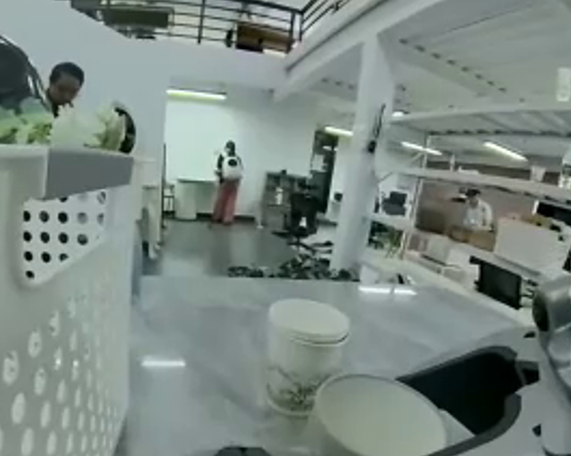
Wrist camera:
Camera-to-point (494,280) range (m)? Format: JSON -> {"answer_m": 2.52}
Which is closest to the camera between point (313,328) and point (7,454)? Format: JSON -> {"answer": "point (7,454)"}
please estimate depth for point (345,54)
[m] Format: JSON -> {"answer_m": 3.38}
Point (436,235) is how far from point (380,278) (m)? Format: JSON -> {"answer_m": 0.69}
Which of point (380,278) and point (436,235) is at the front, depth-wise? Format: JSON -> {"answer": "point (436,235)"}
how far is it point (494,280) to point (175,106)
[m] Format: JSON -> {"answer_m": 4.65}
